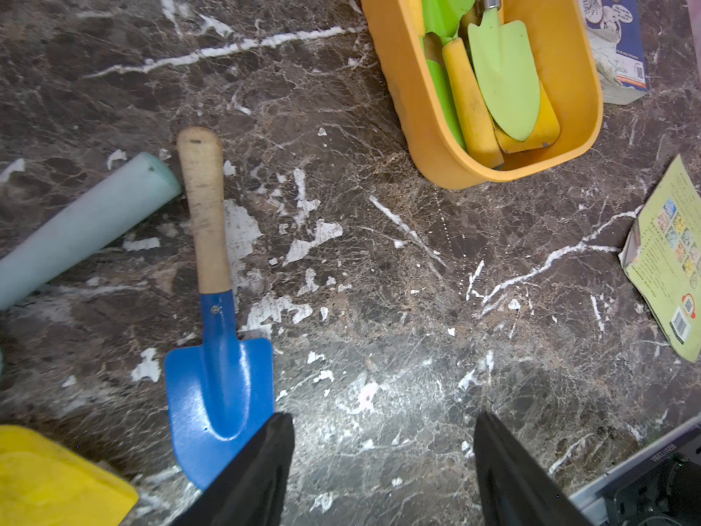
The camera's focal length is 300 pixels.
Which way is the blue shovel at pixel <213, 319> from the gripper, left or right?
left
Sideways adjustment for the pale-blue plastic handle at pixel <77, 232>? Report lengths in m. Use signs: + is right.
-0.157
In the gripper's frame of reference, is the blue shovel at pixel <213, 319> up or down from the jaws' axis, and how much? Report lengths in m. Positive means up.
-0.022
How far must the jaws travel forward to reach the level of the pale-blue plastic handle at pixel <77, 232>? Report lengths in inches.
3.1
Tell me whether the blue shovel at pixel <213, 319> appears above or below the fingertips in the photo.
above
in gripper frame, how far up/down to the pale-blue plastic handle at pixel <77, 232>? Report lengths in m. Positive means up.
0.032
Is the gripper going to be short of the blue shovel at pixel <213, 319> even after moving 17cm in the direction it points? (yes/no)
no
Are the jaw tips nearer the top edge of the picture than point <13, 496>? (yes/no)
yes
